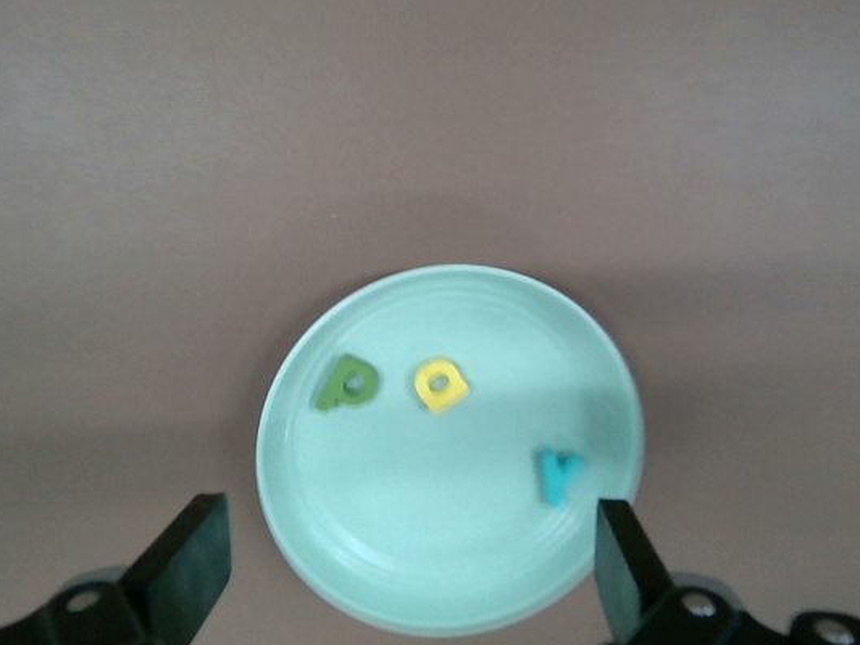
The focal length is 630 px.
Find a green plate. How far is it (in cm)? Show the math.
Location: (450, 573)
Endpoints: (347, 612), (547, 286)
Size in the image = √((547 - 347)² + (612 - 286)²) = 382 px
Physical size ≈ 20.2 cm
Distance = focal length × physical size / size in the image = 630 × 20.2 / 382 = 33.3 cm
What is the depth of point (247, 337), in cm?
32.7
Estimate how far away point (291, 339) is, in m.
0.330
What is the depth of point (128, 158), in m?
0.308
